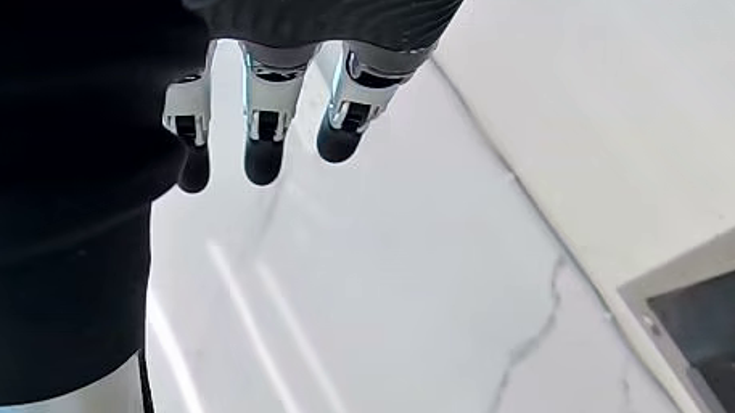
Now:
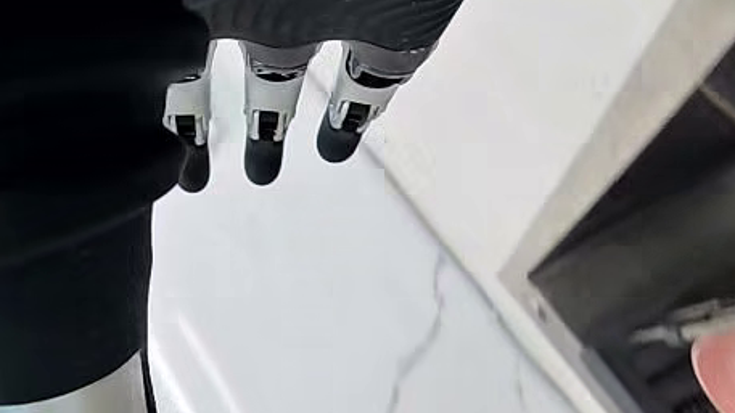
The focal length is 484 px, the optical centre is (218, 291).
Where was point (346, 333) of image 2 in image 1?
[462, 322]
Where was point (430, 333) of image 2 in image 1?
[543, 328]
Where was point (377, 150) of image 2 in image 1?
[509, 159]
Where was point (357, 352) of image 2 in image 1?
[471, 340]
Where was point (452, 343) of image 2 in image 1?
[565, 338]
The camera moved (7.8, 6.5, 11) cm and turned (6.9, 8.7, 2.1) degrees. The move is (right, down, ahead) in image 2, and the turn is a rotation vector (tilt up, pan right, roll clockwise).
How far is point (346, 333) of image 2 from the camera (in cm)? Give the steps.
Same point in image 1: (462, 322)
Lens distortion: small
Without the rotation = (462, 322) rotated by (-6.9, -8.7, -2.1) degrees = (380, 370)
Shift in y = 370 - 333 = 37 px
Pixels from centre = 370 - 291 = 79 px
Depth = (focal length · move down - pixels from centre · move ahead) / shift = (484 · 6.5 - 79 · 11) / 37 = (3146 - 869) / 37 = 2277 / 37 = 61.5 cm
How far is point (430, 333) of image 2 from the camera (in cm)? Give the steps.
Same point in image 1: (543, 328)
Lens distortion: small
Without the rotation = (543, 328) rotated by (-6.9, -8.7, -2.1) degrees = (451, 372)
Shift in y = 372 - 333 = 39 px
Pixels from centre = 372 - 291 = 81 px
Depth = (focal length · move down - pixels from centre · move ahead) / shift = (484 · 6.5 - 81 · 11) / 39 = (3146 - 891) / 39 = 2255 / 39 = 57.8 cm
